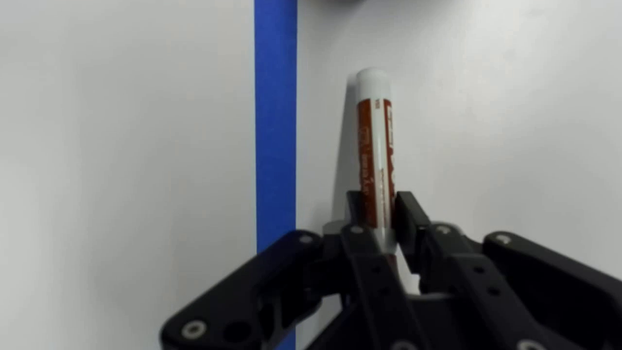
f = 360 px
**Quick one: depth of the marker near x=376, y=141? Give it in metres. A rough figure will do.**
approximately 0.17 m

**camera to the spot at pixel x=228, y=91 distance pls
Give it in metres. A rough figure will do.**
approximately 0.20 m

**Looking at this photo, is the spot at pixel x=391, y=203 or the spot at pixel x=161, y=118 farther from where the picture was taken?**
the spot at pixel x=161, y=118

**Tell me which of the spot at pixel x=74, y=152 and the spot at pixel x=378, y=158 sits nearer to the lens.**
the spot at pixel x=378, y=158

